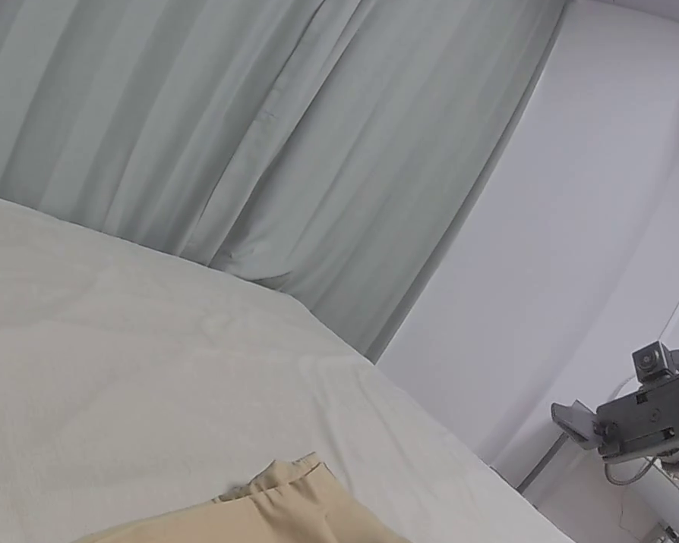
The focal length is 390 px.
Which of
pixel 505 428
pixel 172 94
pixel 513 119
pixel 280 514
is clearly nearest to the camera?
pixel 280 514

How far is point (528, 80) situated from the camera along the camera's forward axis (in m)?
2.208

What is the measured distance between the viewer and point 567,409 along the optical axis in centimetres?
214.9

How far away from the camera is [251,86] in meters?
1.255

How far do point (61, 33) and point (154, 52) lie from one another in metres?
0.255

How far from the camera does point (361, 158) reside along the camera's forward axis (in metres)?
1.630

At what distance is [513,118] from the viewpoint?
2.236m

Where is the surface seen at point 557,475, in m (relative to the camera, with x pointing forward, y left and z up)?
(2.178, -1.419, -1.137)

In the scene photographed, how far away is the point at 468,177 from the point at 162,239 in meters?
1.599

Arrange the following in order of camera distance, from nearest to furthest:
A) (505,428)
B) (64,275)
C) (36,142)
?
(64,275) < (36,142) < (505,428)

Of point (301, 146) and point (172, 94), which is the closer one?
point (172, 94)

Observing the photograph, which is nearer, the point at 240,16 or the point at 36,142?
the point at 36,142

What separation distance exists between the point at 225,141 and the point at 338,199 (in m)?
0.523

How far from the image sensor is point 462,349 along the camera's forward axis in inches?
83.02

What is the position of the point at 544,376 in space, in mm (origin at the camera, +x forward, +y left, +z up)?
(2028, -1111, -492)

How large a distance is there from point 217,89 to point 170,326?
32.95 inches

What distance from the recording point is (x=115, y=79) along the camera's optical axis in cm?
93.7

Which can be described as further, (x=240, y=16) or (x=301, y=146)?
(x=301, y=146)

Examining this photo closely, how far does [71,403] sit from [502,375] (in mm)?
2056

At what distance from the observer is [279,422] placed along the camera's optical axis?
1.801 feet

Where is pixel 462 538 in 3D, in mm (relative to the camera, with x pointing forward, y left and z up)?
(530, -216, -392)

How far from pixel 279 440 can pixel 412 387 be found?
70.18 inches

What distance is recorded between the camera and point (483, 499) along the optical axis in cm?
74.3
